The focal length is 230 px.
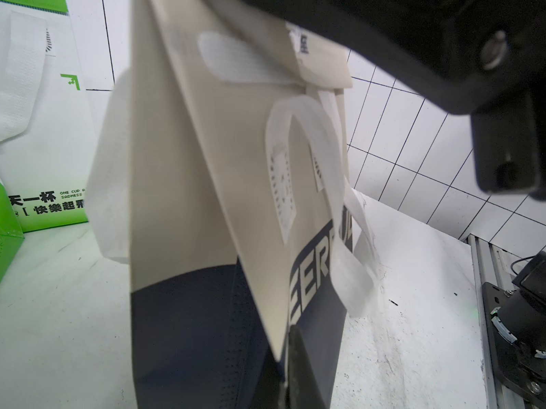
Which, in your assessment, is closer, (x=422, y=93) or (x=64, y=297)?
(x=422, y=93)

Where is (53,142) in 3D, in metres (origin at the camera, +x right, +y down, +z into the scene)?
(-0.264, -0.070, 0.283)

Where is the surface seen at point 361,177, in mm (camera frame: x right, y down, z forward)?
(273, -77, 700)

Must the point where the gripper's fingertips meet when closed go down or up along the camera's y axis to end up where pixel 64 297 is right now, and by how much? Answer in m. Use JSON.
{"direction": "down", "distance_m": 0.042}

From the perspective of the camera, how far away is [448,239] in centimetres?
52.3

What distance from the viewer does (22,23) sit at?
0.238 metres

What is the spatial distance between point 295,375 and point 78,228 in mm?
387

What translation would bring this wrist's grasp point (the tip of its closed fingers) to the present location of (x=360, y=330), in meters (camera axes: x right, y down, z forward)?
(0.109, 0.100, 0.195)

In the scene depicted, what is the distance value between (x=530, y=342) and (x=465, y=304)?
78 millimetres

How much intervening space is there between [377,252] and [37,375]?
1.525ft

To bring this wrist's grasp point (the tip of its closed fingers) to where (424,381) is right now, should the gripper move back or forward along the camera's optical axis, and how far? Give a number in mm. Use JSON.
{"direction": "forward", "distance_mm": 159}

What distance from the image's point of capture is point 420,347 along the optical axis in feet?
0.944

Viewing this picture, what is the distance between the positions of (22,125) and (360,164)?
69.0 centimetres

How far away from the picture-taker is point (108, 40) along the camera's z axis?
44.0 centimetres

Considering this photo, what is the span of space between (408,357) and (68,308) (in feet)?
1.265

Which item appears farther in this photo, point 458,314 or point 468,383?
point 458,314

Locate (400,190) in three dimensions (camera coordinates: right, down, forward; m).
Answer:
(0.364, -0.037, 0.646)

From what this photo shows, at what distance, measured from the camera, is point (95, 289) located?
0.871 feet

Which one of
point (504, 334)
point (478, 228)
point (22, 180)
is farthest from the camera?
point (478, 228)

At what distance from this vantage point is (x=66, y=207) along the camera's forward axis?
1.049 feet

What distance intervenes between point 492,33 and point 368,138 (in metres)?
0.656

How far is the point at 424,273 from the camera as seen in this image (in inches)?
16.07

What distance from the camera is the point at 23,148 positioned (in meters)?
0.269

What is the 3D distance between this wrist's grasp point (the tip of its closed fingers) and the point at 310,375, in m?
0.029

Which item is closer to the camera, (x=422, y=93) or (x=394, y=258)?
(x=422, y=93)

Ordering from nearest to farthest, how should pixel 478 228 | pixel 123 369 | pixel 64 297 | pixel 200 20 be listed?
1. pixel 200 20
2. pixel 123 369
3. pixel 64 297
4. pixel 478 228

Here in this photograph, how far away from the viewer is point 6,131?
0.252 m
